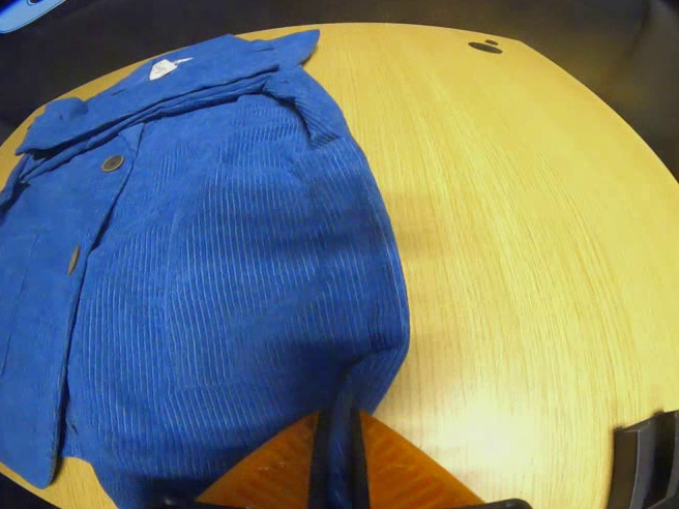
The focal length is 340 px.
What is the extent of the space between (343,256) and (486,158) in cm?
15.1

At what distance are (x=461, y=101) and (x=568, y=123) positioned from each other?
124mm

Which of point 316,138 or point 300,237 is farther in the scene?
point 316,138

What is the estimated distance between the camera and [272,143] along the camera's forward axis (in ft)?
0.749

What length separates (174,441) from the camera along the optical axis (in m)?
0.122

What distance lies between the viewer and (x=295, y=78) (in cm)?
27.7

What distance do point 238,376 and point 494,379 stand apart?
0.421 feet

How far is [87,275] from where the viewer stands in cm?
16.5

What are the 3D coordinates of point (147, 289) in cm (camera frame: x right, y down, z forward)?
(-10.8, 1.9, 16.3)

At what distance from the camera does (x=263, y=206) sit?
0.191 meters

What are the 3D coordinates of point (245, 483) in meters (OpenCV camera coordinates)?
(-0.030, 0.081, 0.078)

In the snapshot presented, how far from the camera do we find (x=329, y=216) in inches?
7.34

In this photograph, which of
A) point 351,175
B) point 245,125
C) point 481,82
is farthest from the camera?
point 481,82

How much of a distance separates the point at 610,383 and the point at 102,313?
30.3 cm

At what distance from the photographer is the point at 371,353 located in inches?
5.88

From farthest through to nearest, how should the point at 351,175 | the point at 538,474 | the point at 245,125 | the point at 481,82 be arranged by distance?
the point at 481,82, the point at 245,125, the point at 351,175, the point at 538,474

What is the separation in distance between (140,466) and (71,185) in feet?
0.882

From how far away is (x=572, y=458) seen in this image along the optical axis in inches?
4.50

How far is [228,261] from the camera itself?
172mm

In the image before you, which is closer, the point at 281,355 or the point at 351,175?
the point at 281,355

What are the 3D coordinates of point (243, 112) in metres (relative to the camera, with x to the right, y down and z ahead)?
(-0.082, -0.144, 0.259)

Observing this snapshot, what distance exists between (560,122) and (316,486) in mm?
386

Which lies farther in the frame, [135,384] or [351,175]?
[351,175]
